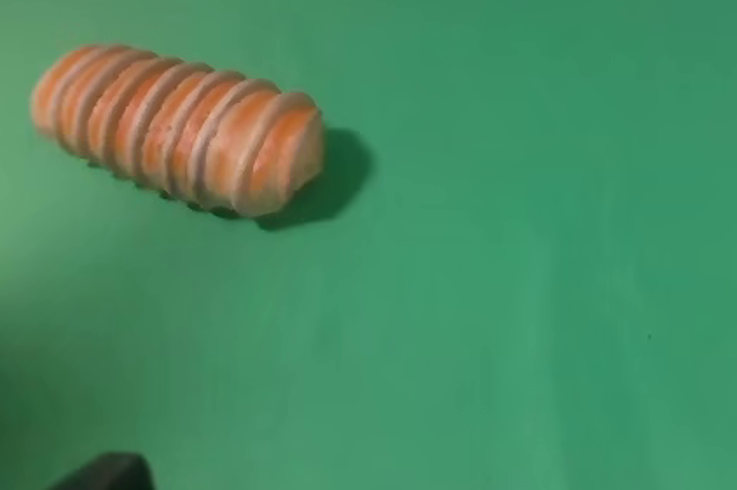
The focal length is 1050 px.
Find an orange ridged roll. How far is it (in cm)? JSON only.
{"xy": [215, 138], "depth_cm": 44.4}
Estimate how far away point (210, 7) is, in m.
0.567
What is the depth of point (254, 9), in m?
0.562
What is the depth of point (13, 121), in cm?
52.7
